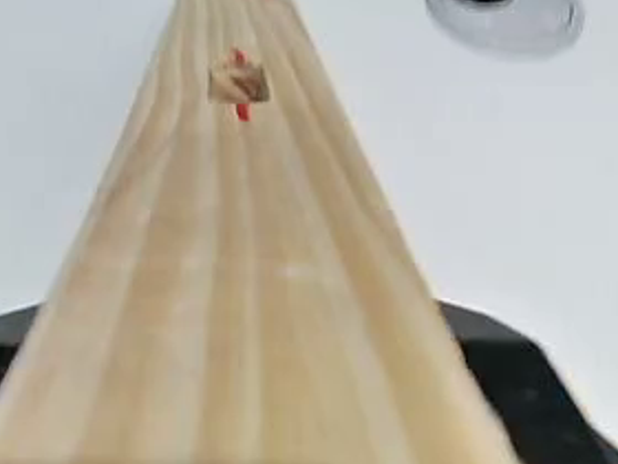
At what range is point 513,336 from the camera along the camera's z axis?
0.260ft

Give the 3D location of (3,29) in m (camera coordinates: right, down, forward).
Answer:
(-0.104, -0.069, 0.223)

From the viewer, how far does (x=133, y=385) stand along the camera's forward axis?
66 mm

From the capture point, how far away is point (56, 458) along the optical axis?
0.057 metres

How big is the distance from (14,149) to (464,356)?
0.164 m

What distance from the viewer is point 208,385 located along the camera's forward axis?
2.65 inches

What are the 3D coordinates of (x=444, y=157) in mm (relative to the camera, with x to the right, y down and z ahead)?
(42, -23, 216)

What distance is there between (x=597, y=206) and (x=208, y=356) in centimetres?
17.1

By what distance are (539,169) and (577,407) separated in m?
0.159

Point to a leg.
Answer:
(241, 250)

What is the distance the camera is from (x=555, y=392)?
0.072 m

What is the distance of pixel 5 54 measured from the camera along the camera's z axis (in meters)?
0.217

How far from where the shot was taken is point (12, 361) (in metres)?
0.069

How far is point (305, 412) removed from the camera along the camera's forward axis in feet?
0.214
